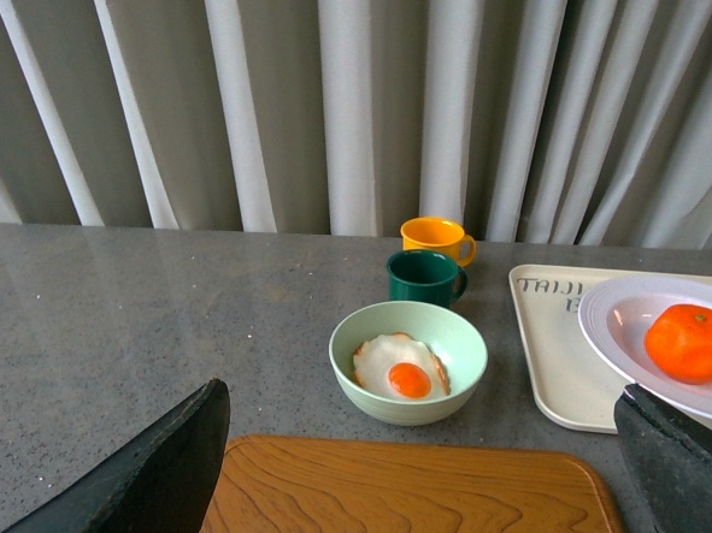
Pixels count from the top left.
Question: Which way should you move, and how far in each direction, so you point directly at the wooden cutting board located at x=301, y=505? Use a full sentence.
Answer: Aiming the tool tip at the wooden cutting board without moving forward requires 2.2 inches left and 8.2 inches down.

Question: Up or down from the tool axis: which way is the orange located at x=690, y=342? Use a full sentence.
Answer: In the end effector's frame, pointing straight at the orange located at x=690, y=342 requires the gripper to move down.

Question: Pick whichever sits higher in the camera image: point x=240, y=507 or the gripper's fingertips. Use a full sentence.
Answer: In the camera image, the gripper's fingertips appear higher than point x=240, y=507.

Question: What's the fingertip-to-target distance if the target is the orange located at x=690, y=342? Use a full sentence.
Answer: The Euclidean distance from the gripper fingertips to the orange located at x=690, y=342 is 16.1 inches.

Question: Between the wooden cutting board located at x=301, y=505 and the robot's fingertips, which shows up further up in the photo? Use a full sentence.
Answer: The robot's fingertips are further up in the photo.

